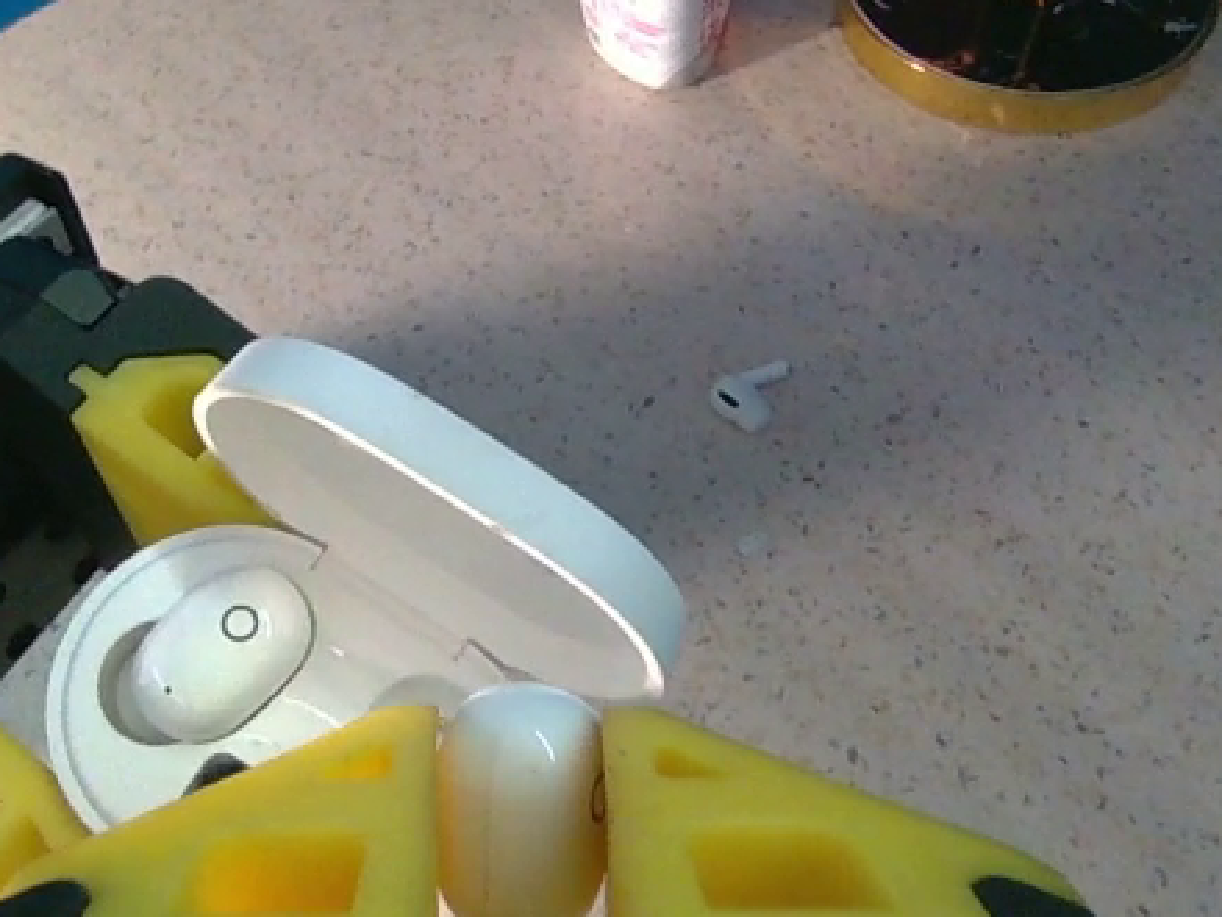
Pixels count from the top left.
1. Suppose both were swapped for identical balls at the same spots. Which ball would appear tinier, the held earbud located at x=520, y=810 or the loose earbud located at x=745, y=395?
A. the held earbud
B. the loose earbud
B.
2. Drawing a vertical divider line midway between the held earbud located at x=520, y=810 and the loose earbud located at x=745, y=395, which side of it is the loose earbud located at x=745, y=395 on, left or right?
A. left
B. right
B.
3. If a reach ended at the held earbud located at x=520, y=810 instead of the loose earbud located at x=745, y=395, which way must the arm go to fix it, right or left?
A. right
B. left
A.
